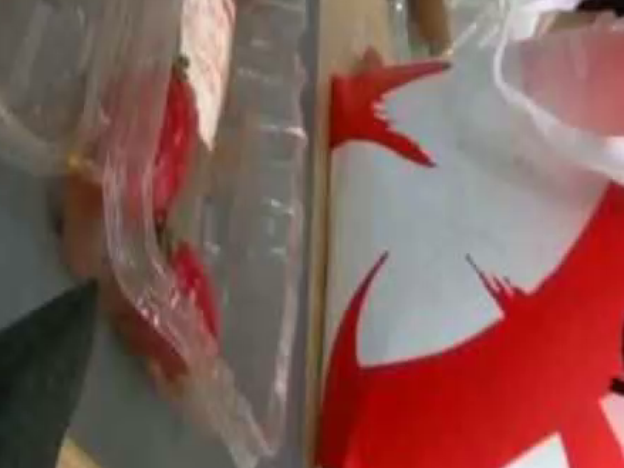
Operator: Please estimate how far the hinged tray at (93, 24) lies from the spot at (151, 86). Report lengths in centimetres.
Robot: Somewhere around 2cm.
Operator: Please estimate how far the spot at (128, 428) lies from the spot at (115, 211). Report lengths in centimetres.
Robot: Somewhere around 5cm.
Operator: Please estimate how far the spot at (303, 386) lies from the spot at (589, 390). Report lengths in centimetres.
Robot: Somewhere around 13cm.
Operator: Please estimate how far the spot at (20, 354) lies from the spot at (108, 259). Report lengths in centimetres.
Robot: Somewhere around 6cm.
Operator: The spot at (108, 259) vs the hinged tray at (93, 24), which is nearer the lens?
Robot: The spot at (108, 259) is closest.
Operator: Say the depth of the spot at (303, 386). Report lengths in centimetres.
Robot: Approximately 34cm.
